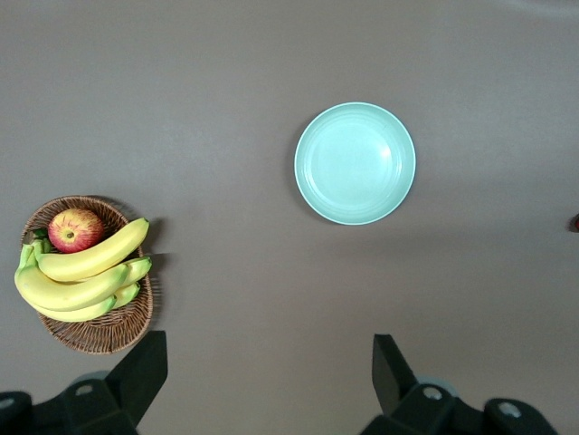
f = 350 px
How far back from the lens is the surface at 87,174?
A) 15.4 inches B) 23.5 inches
B)
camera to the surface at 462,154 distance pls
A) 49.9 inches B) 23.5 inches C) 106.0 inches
B)
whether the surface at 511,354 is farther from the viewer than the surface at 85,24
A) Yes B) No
A)
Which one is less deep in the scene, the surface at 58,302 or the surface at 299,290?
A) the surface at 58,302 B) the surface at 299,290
A)
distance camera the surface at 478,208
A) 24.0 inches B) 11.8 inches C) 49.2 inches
A)
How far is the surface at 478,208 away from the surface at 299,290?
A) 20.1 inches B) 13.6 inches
B)
